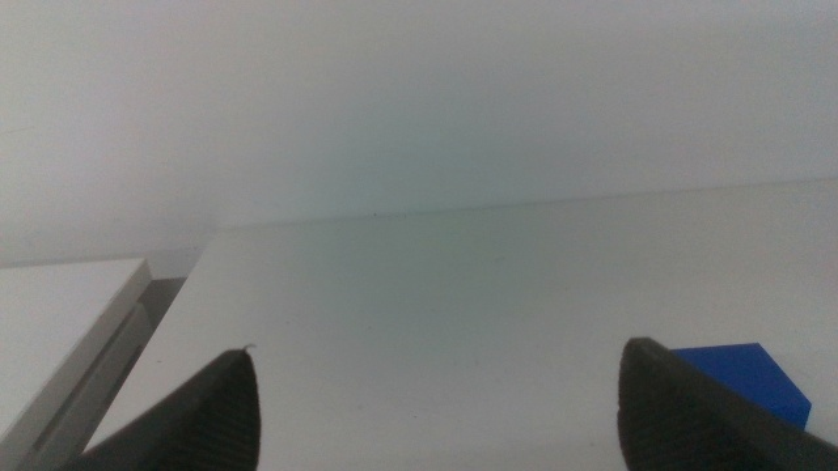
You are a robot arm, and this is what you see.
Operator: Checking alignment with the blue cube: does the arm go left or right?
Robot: Right, no doubt.
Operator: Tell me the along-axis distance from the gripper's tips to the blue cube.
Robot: It's 163 mm.
